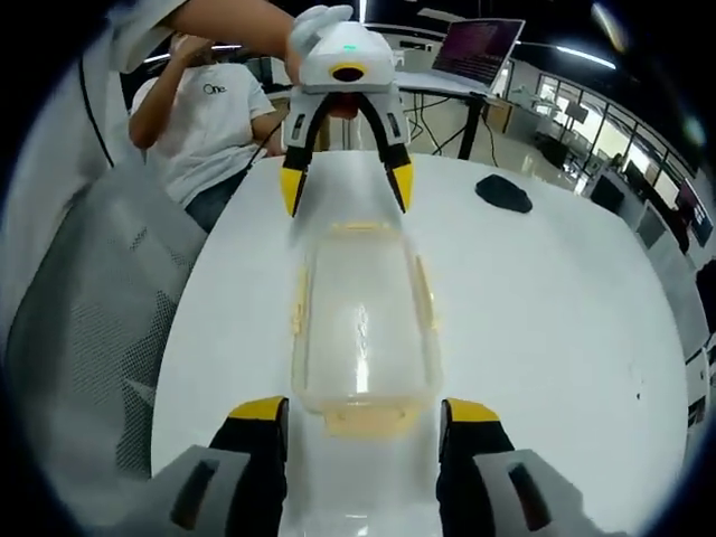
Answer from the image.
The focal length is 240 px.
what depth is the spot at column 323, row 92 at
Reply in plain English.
The spot at column 323, row 92 sits 164 mm from the camera.
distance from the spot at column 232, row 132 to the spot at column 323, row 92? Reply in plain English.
The distance from the spot at column 232, row 132 to the spot at column 323, row 92 is 589 mm.
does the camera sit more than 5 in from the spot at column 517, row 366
Yep.
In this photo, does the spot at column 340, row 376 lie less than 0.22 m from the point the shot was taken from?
Yep.
